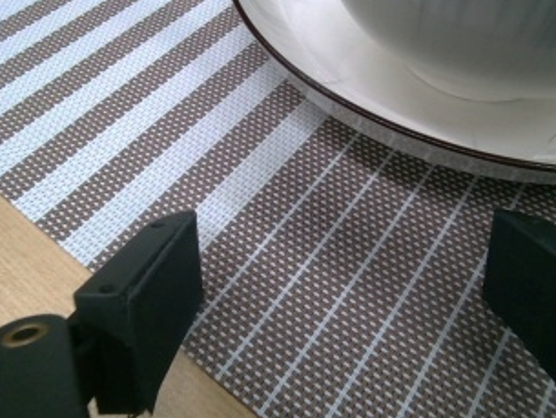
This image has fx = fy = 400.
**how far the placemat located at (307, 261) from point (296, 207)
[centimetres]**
1.7

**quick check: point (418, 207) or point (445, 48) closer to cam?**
point (445, 48)

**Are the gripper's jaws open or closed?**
The gripper's jaws are open, with a gap between them.

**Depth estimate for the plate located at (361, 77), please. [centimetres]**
13.3

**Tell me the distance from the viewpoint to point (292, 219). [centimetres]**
11.4

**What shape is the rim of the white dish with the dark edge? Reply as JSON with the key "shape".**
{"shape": "round"}

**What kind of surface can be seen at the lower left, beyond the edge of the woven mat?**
It is a light brown surface that looks like wood.

